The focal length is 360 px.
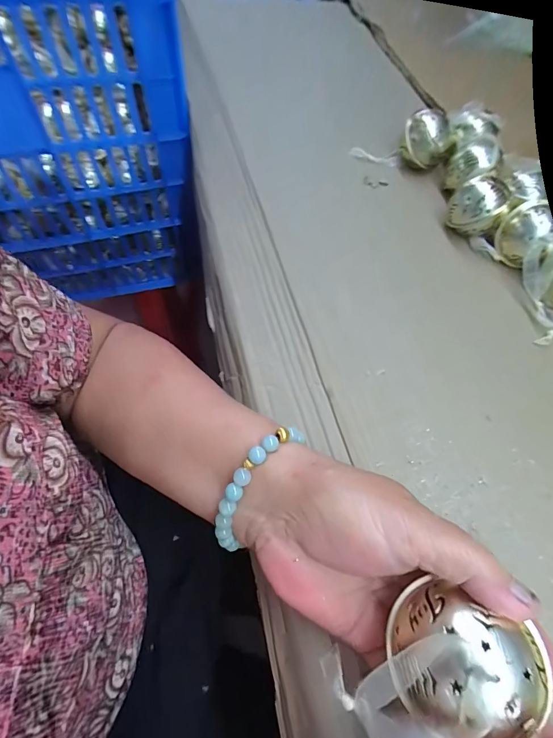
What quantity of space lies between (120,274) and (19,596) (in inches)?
20.90

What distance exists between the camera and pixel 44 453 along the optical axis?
0.665 feet

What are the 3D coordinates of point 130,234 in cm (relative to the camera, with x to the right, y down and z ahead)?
(-21.7, -20.0, 54.3)

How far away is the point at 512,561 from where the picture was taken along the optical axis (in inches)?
9.55

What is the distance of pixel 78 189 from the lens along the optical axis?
0.479 m

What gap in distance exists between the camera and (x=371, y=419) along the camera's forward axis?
0.277 meters

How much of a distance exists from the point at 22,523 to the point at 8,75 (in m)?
0.433

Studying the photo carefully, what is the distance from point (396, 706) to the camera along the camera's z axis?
14.0 cm

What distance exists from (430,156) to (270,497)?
0.421 m

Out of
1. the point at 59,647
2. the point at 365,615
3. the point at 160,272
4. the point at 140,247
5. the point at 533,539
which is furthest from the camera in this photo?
the point at 160,272

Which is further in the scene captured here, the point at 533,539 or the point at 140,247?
the point at 140,247

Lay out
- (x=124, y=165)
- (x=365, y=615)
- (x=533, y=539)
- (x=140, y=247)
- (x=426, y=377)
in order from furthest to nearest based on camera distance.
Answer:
(x=140, y=247)
(x=124, y=165)
(x=426, y=377)
(x=533, y=539)
(x=365, y=615)

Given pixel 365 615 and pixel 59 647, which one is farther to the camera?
pixel 59 647

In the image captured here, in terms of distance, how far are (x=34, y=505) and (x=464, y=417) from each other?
29.3cm

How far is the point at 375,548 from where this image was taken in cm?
15.1

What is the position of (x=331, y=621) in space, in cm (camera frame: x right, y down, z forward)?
(2.7, 12.3, 17.9)

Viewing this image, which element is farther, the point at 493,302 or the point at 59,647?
the point at 493,302

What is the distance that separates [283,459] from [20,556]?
0.141m

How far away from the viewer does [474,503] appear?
259 mm

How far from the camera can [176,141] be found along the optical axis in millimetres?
466

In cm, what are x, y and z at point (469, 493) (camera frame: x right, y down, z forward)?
(13.9, 8.9, 26.2)

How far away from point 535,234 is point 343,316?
0.311m

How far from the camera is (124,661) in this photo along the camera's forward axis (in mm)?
290
